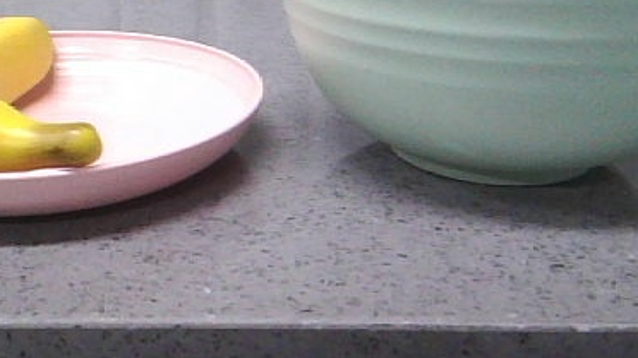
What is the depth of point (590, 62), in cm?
26.7
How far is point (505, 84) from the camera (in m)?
0.276
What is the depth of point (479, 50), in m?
0.272
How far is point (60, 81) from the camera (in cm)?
45.0
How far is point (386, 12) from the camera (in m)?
0.281
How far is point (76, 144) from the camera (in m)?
0.278
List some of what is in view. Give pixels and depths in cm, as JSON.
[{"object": "pink plate", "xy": [163, 103], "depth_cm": 42.9}, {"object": "green ribbed bowl", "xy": [481, 41], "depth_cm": 27.0}]
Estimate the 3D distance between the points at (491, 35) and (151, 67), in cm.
21.9
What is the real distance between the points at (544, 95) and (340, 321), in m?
0.103
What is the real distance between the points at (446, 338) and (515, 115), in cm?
8.2
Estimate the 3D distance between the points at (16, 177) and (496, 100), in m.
0.161
